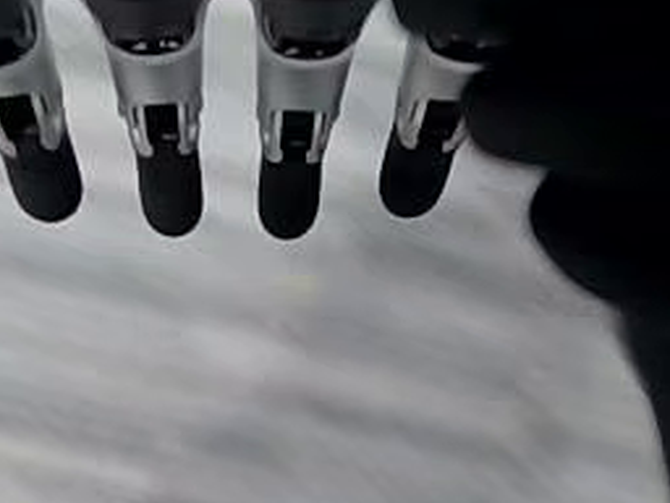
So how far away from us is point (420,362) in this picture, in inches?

Roughly 25.9 inches.

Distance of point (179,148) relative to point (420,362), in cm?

Around 50.1 centimetres.

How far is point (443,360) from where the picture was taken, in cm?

Estimated at 66.1 centimetres.

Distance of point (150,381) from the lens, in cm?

Around 61.6 centimetres.

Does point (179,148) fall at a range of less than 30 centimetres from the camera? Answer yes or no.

yes

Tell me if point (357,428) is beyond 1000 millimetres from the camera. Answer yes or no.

no

